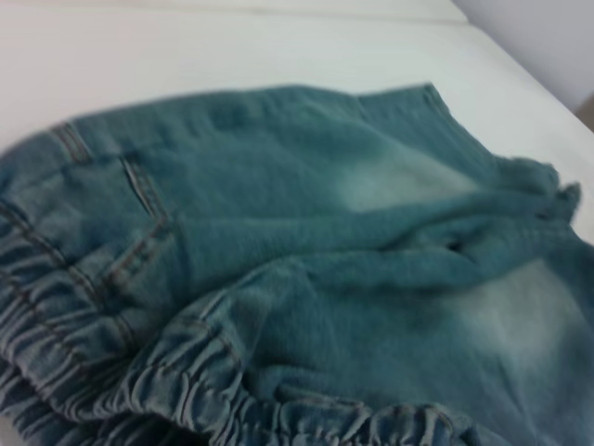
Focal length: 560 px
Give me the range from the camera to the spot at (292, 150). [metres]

0.385

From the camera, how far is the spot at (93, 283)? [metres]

0.233

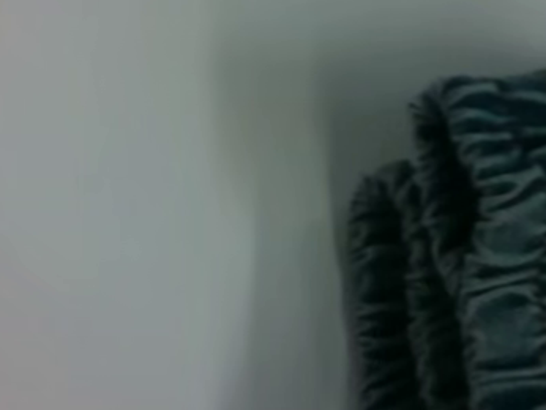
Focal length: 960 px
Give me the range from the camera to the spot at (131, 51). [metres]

0.215

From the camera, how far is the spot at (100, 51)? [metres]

0.210

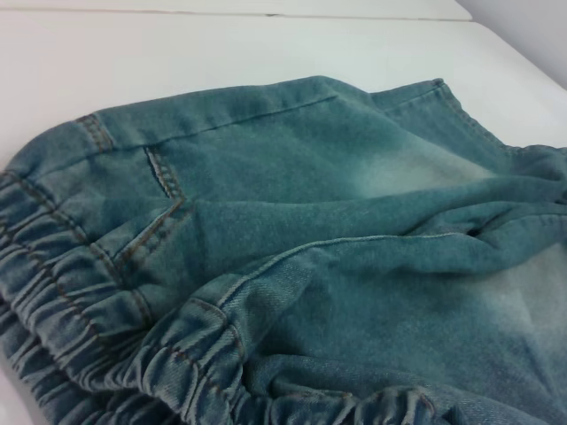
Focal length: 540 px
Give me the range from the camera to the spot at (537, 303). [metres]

0.364

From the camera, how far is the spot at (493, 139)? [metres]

0.537

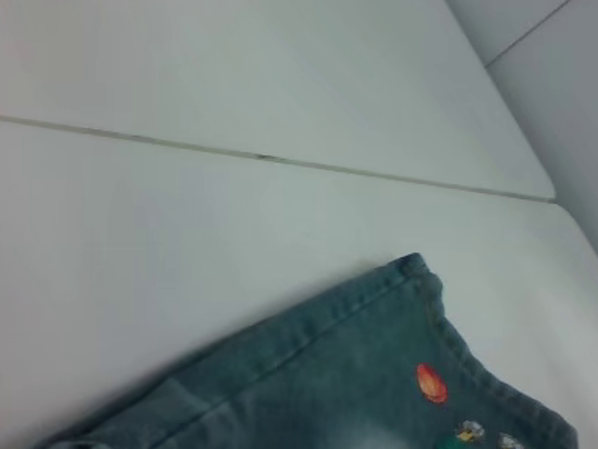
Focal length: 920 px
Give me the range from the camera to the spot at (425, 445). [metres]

0.538

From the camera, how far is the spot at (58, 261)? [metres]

0.434

